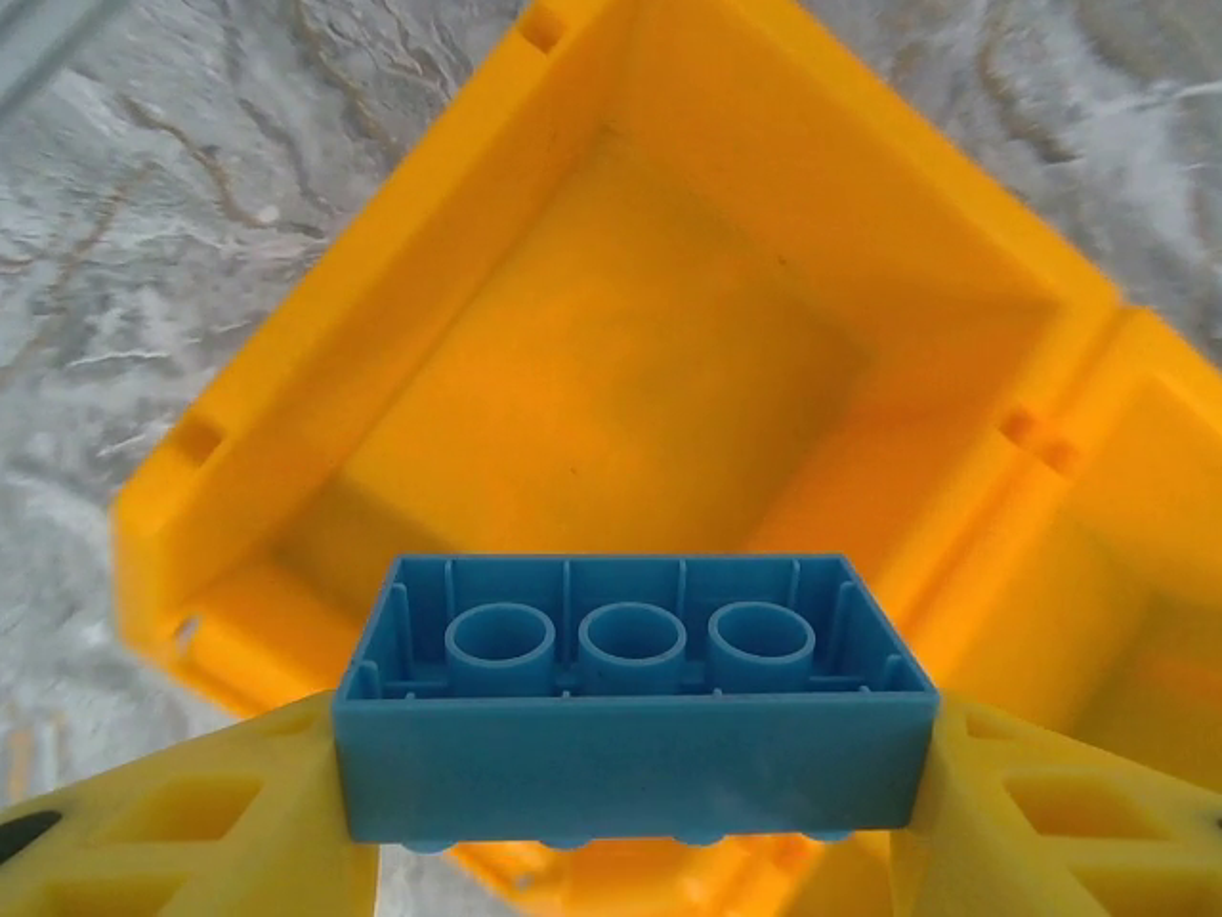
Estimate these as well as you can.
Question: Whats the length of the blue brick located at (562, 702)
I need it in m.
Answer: Around 0.059 m long.

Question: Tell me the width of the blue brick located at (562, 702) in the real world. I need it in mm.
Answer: Around 30 mm, I'd say.

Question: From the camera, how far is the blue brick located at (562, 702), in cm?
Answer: It's about 7.0 cm away.

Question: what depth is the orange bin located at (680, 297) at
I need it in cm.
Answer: 20.6 cm, roughly.

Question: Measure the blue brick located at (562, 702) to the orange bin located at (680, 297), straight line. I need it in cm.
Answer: Roughly 15.3 cm.

